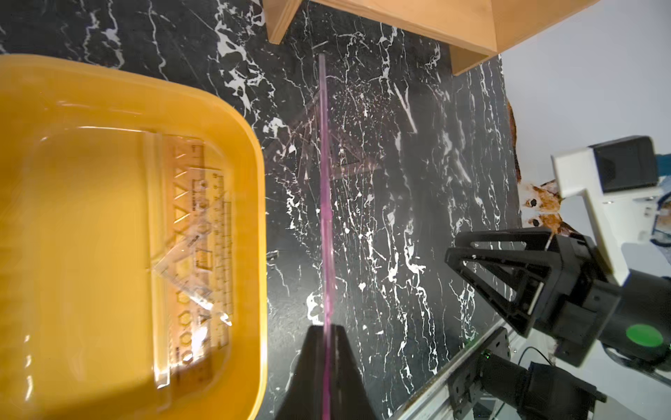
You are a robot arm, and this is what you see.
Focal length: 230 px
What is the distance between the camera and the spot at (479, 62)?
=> About 400 millimeters.
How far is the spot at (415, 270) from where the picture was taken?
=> The spot at (415, 270) sits about 361 millimeters away.
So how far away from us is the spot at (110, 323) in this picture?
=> Somewhere near 176 millimeters.
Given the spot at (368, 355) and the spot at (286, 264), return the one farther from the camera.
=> My answer is the spot at (368, 355).
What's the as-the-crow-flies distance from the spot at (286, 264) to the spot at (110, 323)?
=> 145 millimeters
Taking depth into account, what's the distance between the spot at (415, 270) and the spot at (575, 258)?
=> The distance is about 196 millimeters.
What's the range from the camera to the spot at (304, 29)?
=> 278 millimeters, roughly.
